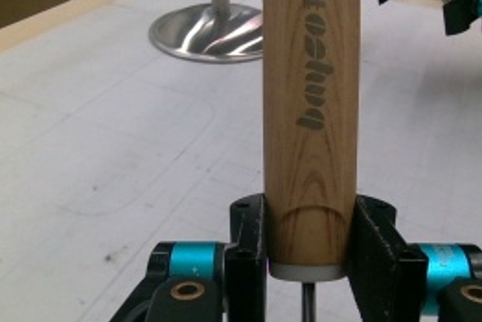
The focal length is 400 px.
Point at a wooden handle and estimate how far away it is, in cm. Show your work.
Pixel: (309, 15)
Endpoints: (263, 135), (355, 135)
Size in pixels = 355 - 263 = 92 px
Physical size ~ 2.3 cm
Distance = focal length * physical size / size in pixels = 400 * 2.3 / 92 = 10.0 cm
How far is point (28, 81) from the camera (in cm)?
33.7
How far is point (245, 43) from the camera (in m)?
0.40
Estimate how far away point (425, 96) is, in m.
0.35
